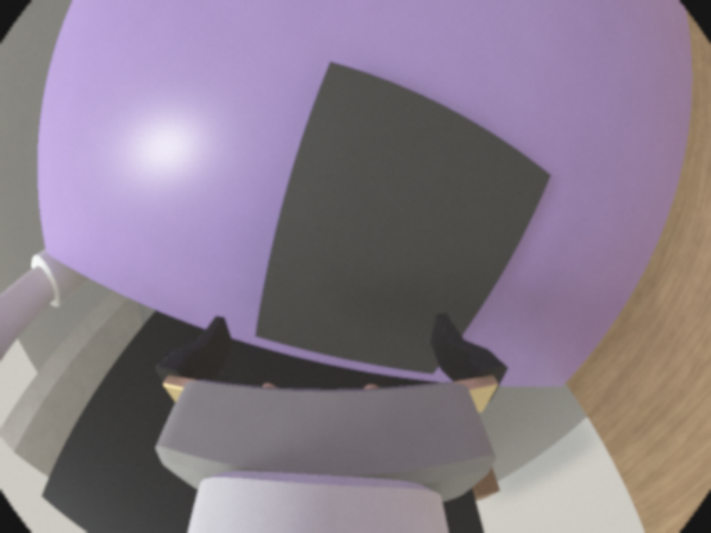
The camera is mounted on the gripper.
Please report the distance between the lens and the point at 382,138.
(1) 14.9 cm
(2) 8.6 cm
1

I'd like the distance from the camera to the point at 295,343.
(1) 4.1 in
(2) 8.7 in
2

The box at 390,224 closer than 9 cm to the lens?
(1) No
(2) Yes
1

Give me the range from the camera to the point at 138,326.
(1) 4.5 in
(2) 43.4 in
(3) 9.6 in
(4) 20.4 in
2

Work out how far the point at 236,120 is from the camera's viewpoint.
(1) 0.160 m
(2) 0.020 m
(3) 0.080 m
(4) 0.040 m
1

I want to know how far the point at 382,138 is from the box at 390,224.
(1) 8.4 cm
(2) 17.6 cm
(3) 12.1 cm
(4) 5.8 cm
4

